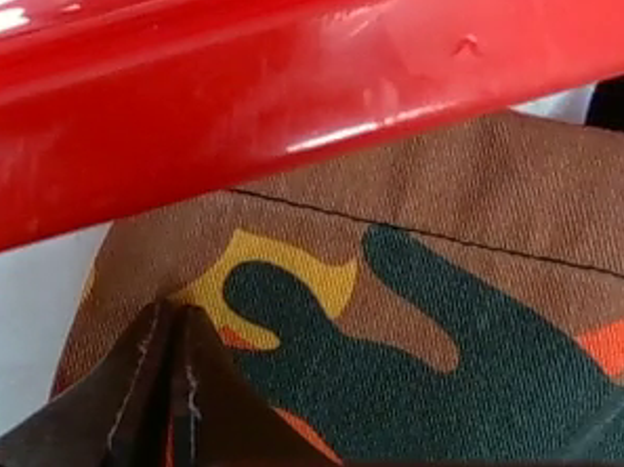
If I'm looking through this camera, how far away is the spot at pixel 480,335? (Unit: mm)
The spot at pixel 480,335 sits about 148mm away.
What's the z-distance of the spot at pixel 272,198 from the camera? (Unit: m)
Close to 0.143m.
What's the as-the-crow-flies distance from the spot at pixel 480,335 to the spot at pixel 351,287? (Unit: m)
Close to 0.024m.
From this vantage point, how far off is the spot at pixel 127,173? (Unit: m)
About 0.088m.
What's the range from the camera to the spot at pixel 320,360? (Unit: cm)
The spot at pixel 320,360 sits about 14.6cm away.
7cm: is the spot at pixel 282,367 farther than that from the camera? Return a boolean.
true
